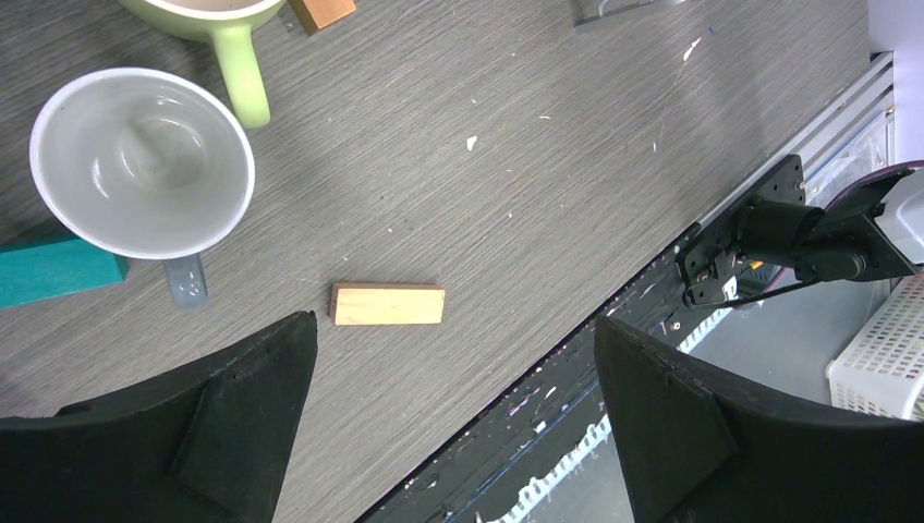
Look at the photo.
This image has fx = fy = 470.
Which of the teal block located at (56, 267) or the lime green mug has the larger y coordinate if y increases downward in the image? the teal block
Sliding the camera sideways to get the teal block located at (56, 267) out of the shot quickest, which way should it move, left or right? right
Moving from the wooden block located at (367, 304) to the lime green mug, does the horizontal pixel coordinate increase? no
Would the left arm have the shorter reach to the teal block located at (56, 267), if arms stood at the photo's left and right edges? yes
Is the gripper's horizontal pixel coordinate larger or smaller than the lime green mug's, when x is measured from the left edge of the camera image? larger
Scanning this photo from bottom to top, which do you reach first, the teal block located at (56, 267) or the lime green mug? the teal block
